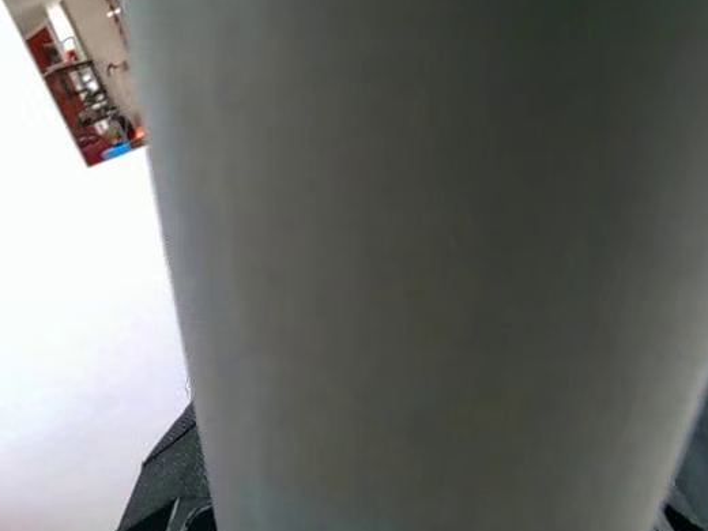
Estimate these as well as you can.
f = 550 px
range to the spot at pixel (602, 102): 0.04 m
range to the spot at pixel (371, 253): 0.04 m
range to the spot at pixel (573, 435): 0.05 m
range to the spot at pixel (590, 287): 0.05 m
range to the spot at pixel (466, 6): 0.04 m
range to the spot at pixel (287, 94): 0.04 m
